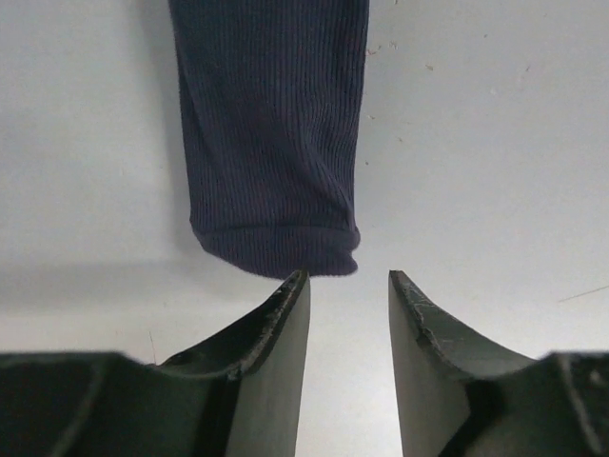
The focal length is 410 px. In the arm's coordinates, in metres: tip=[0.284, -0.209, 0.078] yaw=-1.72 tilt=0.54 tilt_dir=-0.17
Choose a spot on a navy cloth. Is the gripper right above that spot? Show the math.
Navy cloth: at (272, 52)
Where the gripper would land: (347, 234)
Offset right in the image ~ -0.030 m
Offset up in the image ~ 0.080 m
Image right, in the arm's axes = (cos(yaw), sin(yaw)) = (cos(-1.72), sin(-1.72)) = (-0.149, -0.989)
Image up, in the arm's axes = (-sin(yaw), cos(yaw)) = (0.989, -0.149)
Move = offset right * image right + offset up * image up = -0.030 * (-0.149, -0.989) + 0.080 * (0.989, -0.149) = (0.084, 0.018) m
Target = tip + move = (0.284, -0.209) + (0.084, 0.018) = (0.368, -0.191) m
Distance to move = sqrt(0.084**2 + 0.018**2) = 0.086 m
Lined up (within 0.02 m)? 0.086 >= 0.02, so no
